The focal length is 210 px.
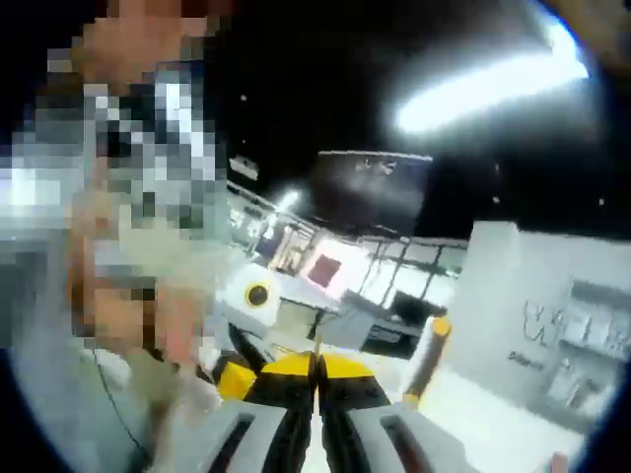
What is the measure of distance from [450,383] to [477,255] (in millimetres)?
2462

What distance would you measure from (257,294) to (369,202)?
659mm

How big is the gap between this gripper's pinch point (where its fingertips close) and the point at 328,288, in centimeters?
67.8

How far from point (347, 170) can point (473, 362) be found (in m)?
2.547

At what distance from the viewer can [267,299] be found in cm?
20.9

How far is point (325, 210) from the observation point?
889 mm

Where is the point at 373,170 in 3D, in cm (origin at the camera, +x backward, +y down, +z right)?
(-78.8, -34.0, 22.5)

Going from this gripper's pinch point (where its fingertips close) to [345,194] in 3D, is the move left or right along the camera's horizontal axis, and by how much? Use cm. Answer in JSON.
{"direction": "right", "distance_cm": 10.2}

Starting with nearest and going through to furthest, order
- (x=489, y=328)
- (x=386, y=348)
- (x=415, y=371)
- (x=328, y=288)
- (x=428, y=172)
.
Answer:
(x=415, y=371) < (x=428, y=172) < (x=328, y=288) < (x=489, y=328) < (x=386, y=348)

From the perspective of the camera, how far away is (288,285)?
29.56 inches

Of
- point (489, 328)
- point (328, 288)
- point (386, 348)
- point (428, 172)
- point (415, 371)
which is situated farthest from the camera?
point (386, 348)

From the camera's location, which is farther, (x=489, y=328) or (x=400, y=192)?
(x=489, y=328)

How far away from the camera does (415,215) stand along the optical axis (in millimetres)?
632

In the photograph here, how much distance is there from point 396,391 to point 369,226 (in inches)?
21.77

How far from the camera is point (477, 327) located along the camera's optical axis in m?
1.900

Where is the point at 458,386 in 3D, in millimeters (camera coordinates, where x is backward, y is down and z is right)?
(-613, 587, 617)

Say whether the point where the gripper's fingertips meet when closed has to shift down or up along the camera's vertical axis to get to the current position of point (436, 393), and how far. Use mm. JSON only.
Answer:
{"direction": "down", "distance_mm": 427}

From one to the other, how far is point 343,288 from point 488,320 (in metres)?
2.345

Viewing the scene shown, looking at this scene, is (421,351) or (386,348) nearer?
(421,351)

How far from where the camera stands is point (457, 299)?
2381mm

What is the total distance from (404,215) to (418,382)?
524 mm

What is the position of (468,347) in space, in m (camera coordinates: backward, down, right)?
(-1.883, 1.167, 1.865)

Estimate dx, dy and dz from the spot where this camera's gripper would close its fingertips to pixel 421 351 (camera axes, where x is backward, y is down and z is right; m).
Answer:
(-0.301, 0.187, 0.244)

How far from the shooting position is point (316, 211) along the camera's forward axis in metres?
0.921

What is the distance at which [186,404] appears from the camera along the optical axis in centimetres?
17.6

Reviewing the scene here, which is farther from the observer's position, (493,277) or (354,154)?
(493,277)

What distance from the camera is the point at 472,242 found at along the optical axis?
248.4 cm
